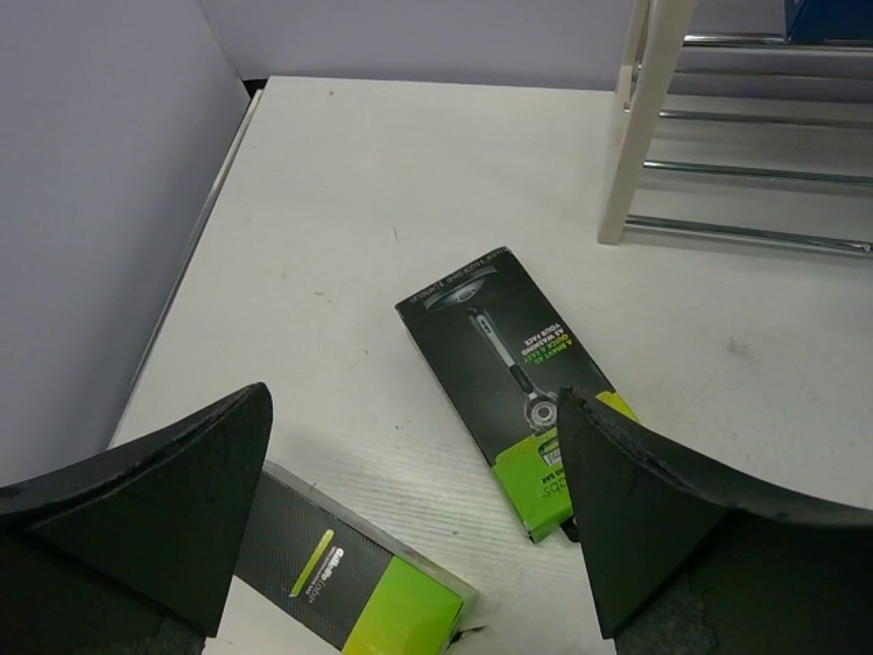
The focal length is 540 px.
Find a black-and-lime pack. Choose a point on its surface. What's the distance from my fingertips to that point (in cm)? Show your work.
Where the fingertips would meet: pixel (415, 395), depth ≈ 14.9 cm
Black-and-lime pack: pixel (501, 354), depth ≈ 37.1 cm
Ahead = object depth - fingertip depth = 37.1 - 14.9 = 22.2 cm
Right of the fingertips ≈ 5.2 cm
Down from the fingertips ≈ -0.3 cm
Total distance = sqrt(ahead^2 + right^2 + down^2) = sqrt(22.2^2 + 5.2^2 + (-0.3)^2) = 22.8 cm
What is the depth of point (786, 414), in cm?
38.0
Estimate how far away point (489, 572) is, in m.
0.366
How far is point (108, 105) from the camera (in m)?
0.444
